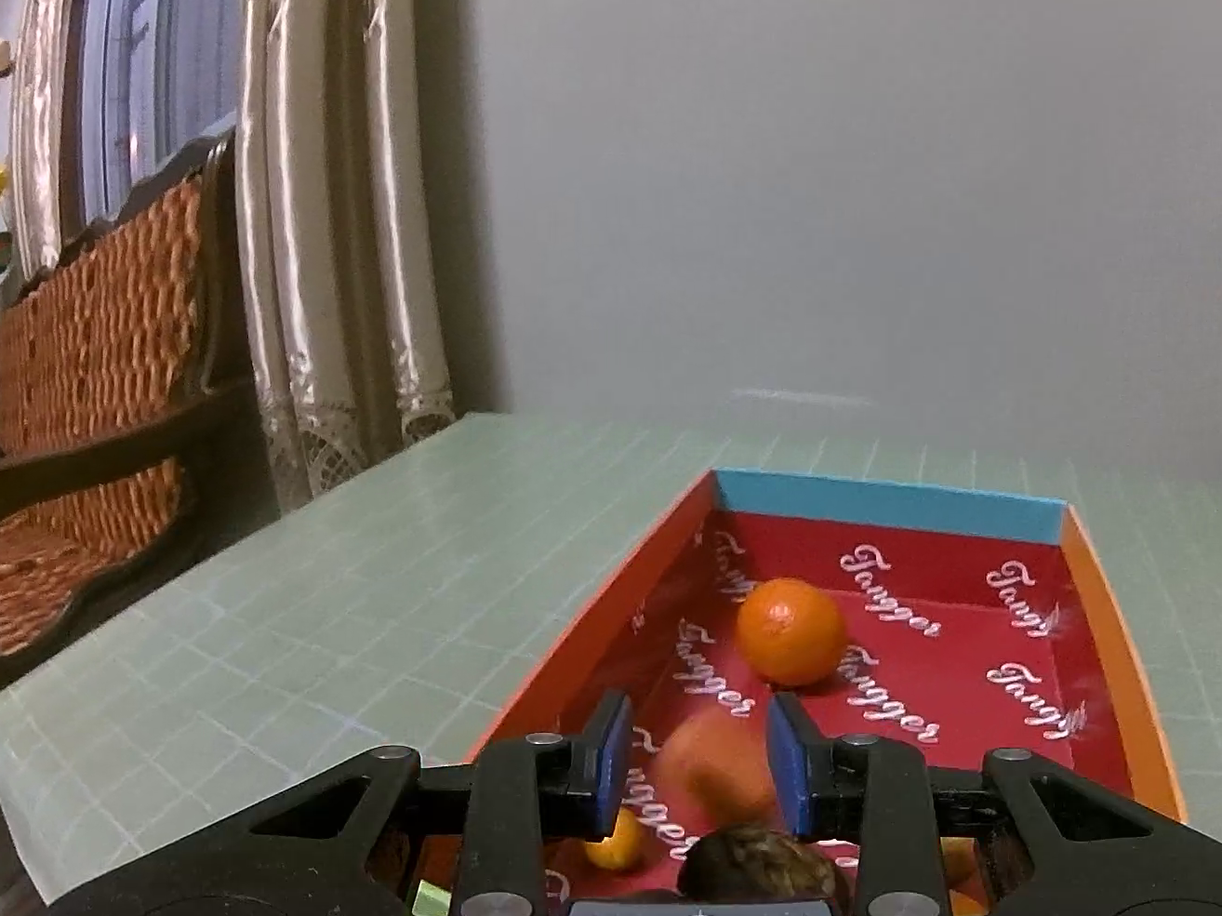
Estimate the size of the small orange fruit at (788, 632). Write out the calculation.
Actual span: about 4.1 cm
Endpoints: (741, 608), (840, 658)
Apparent span = sqrt((840 - 741)^2 + (658 - 608)^2) = 111 px
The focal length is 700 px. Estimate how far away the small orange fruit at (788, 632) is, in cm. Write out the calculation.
Depth = focal length * actual span / apparent span = 700 * 4.1 / 111 = 25.9 cm
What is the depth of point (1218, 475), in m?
0.467
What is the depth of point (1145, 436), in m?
0.487
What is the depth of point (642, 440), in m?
0.551
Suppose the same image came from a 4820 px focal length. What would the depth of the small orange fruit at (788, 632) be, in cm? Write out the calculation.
Depth = focal length * actual span / apparent span = 4820 * 4.1 / 111 = 178.0 cm
